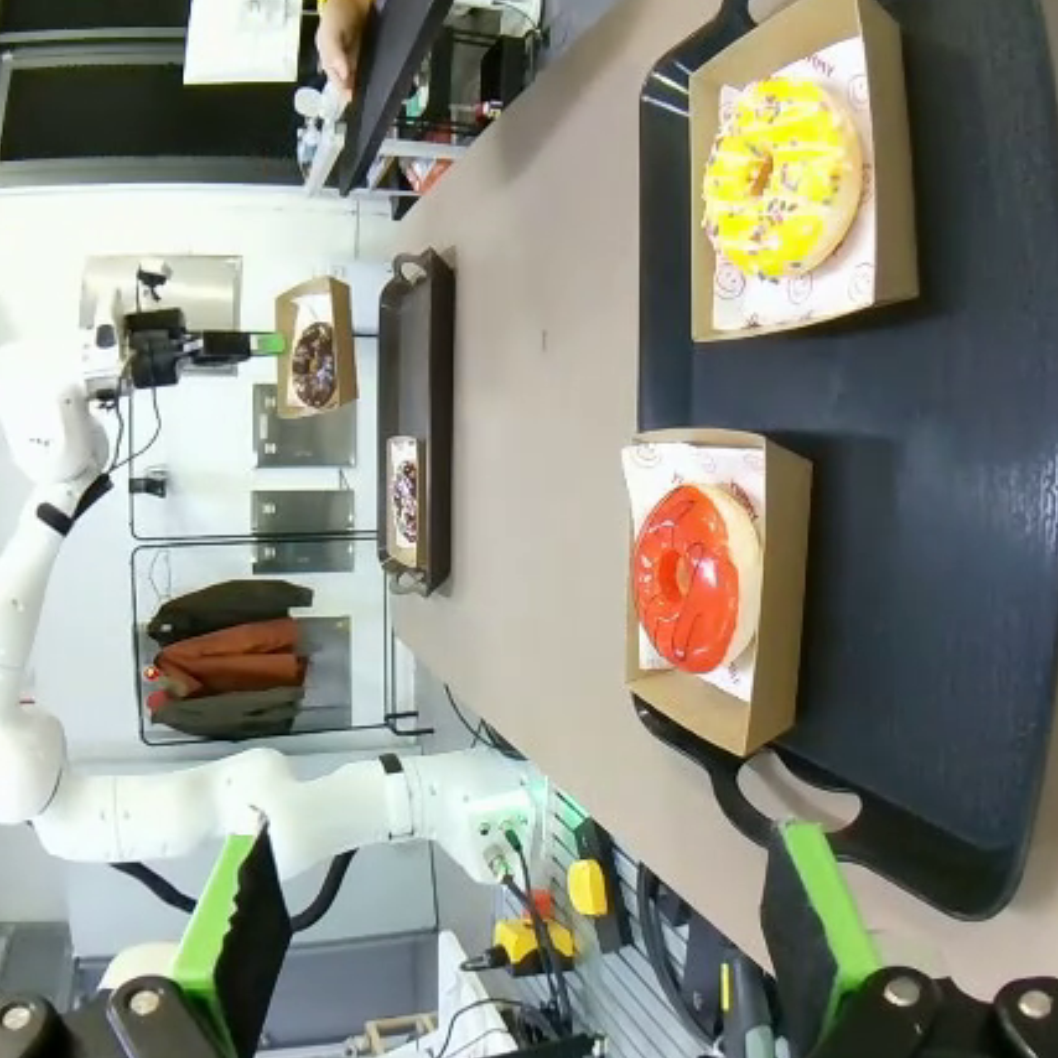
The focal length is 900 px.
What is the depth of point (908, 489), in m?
0.333
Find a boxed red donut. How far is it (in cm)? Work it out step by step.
Location: (717, 496)
Opposite edges: (699, 734), (719, 430)
Size in the image = sqrt((719 - 699)**2 + (734 - 430)**2) = 305 px
Real size ~ 15.2 cm
Depth = focal length * real size / size in the image = 900 * 15.2 / 305 = 44.9 cm
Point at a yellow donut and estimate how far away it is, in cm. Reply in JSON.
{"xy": [784, 174], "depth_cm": 34.2}
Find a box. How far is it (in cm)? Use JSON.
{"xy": [734, 724], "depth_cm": 41.5}
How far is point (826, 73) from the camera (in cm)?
32.2
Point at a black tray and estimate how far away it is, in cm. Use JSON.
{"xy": [432, 323], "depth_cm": 92.5}
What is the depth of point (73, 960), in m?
3.953
